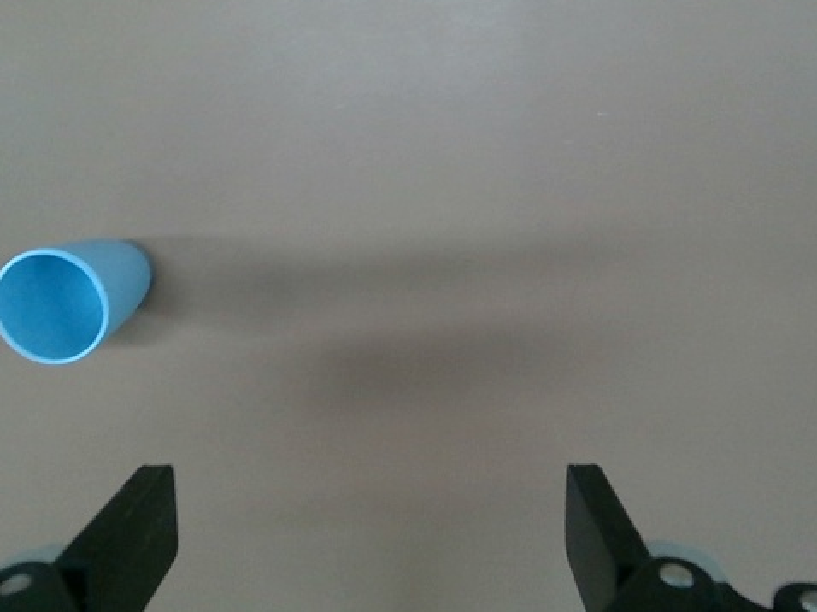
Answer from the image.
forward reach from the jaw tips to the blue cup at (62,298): 0.35 meters.
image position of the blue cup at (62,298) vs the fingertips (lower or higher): Higher.
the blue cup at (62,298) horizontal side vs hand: Left.
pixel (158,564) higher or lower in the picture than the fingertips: Lower.
